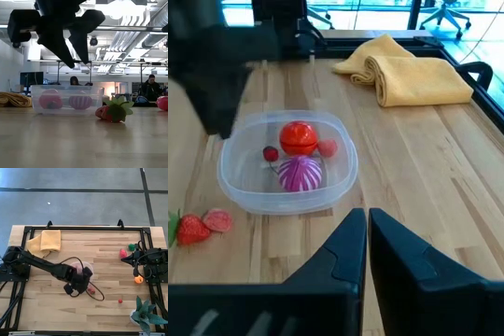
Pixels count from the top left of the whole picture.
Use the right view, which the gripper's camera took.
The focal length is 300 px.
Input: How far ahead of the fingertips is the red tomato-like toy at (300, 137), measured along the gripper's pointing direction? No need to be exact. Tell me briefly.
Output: Looks like 316 mm.
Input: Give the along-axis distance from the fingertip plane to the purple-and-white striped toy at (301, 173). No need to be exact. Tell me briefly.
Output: About 266 mm.
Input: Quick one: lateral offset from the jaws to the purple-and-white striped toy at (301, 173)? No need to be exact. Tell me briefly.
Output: Roughly 62 mm left.
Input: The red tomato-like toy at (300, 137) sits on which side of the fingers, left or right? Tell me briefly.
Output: That's left.
